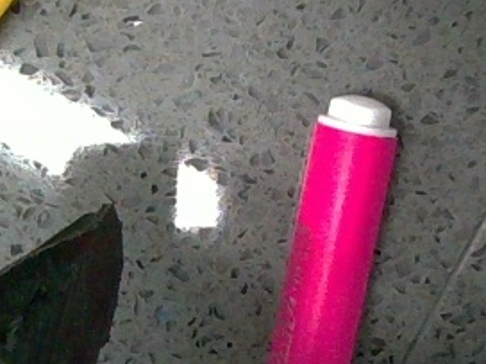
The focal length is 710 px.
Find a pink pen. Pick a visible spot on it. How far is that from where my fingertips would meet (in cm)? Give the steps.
Where the fingertips would meet: at (407, 246), depth ≈ 10.0 cm
Pink pen: at (354, 136), depth ≈ 12.6 cm
Ahead = object depth − fingertip depth = 12.6 − 10.0 = 2.6 cm
Right of the fingertips ≈ -0.7 cm
Down from the fingertips ≈ -1.4 cm
Distance = √(ahead² + right² + down²) = √(2.6² + (-0.7)² + (-1.4)²) = 3.0 cm
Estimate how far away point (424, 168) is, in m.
0.140
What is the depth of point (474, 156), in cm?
14.2
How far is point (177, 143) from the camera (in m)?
0.133
